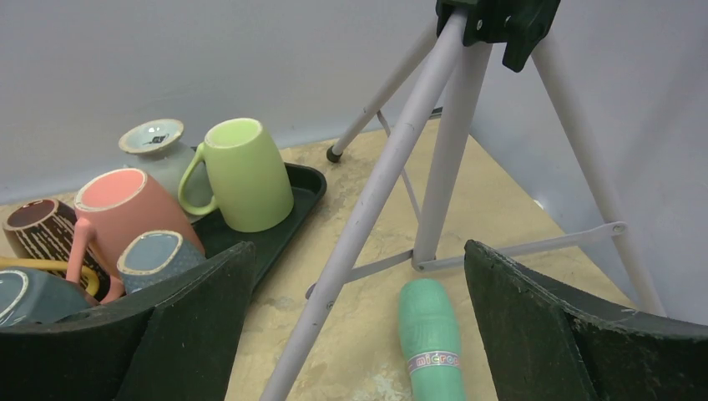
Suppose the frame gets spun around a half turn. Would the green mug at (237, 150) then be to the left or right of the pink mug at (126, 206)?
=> Left
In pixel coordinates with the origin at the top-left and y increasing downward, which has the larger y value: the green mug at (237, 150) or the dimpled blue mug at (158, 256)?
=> The dimpled blue mug
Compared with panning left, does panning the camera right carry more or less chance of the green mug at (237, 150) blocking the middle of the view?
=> Less
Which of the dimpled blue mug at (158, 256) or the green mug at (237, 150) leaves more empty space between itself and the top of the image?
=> The dimpled blue mug
